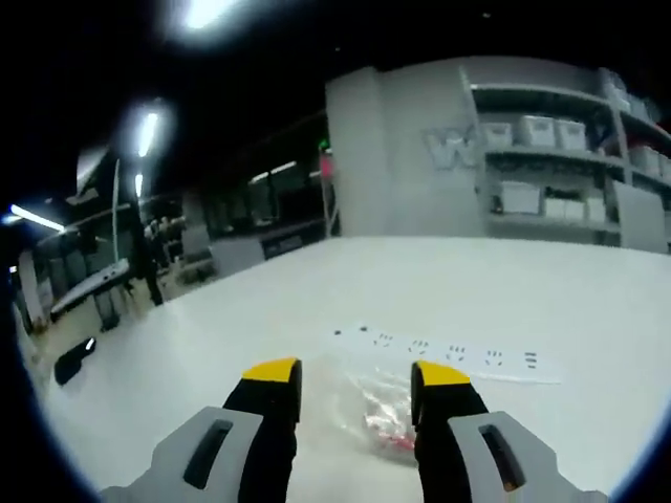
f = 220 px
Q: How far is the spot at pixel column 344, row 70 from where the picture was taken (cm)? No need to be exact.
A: 225 centimeters.
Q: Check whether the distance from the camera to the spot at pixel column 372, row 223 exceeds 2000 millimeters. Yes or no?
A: Yes.
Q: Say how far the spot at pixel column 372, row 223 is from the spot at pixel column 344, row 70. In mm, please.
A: 2279 millimeters.
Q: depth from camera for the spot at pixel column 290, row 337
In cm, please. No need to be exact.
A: 28 centimeters.
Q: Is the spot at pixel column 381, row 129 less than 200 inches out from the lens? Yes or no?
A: Yes.
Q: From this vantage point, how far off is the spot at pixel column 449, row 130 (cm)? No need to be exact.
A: 194 centimeters.
